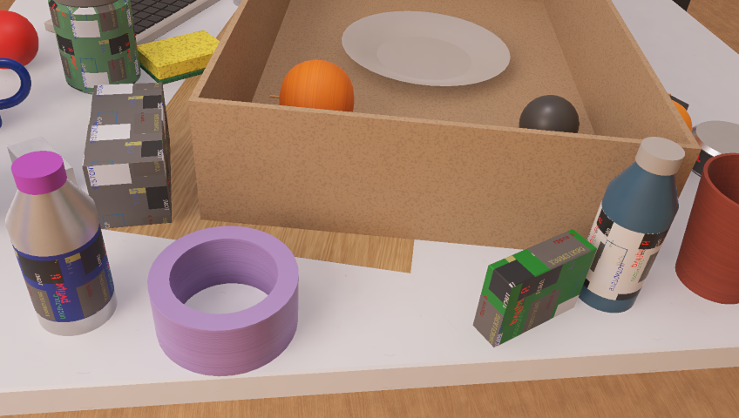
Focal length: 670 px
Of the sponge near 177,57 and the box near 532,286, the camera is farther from the sponge.
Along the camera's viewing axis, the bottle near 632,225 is 488 mm out.
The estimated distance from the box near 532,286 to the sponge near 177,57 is 504 mm.
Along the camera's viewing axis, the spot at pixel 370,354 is 491 mm out.
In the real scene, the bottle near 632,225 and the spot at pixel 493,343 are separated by 133 mm, point to point.
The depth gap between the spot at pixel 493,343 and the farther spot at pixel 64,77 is 265 mm.
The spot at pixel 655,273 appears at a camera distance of 585 mm.
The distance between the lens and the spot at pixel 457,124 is 520 mm.
